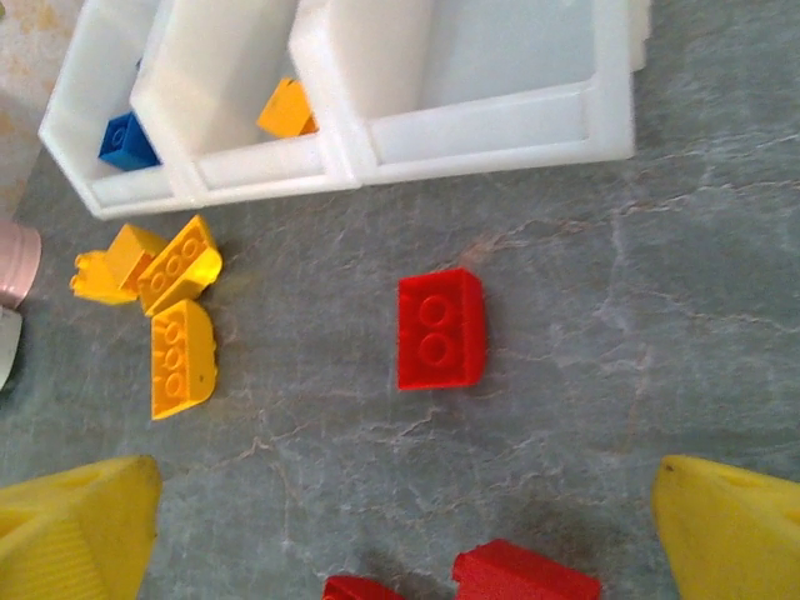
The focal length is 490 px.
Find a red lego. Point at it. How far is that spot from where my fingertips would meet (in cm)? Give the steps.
Where the fingertips would meet: at (407, 479), depth ~ 9.3 cm
Red lego: at (440, 305), depth ~ 20.4 cm
Ahead = object depth - fingertip depth = 20.4 - 9.3 = 11.1 cm
Right of the fingertips ~ 1.4 cm
Down from the fingertips ~ -3.1 cm
Total distance = sqrt(ahead**2 + right**2 + down**2) = sqrt(11.1**2 + 1.4**2 + (-3.1)**2) = 11.6 cm
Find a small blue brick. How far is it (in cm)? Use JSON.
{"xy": [126, 149], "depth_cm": 33.3}
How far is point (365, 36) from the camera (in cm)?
21.8
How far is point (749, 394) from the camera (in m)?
0.159
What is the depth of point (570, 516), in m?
0.176
